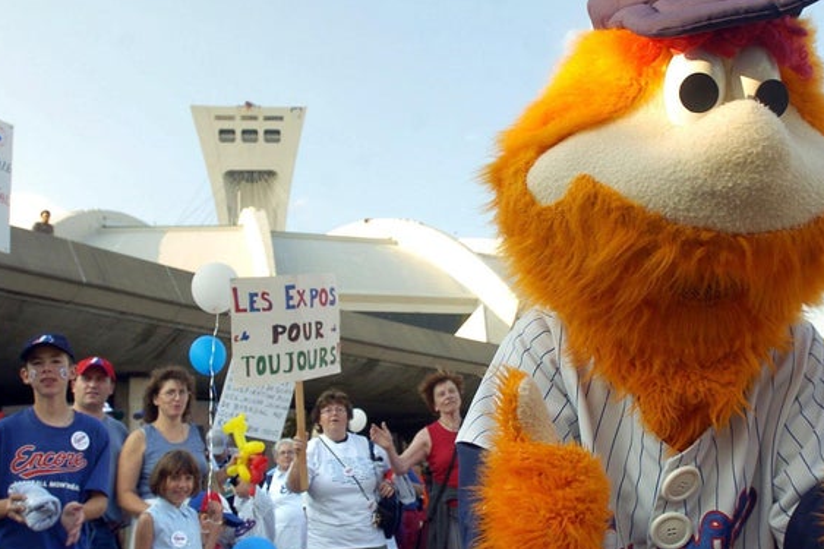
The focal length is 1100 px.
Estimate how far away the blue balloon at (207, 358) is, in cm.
867.2
